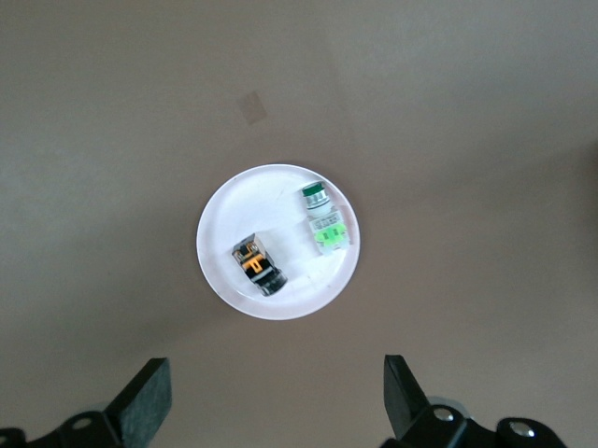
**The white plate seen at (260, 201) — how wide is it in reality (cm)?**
about 18.6 centimeters

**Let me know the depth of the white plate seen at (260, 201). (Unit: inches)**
about 16.3 inches

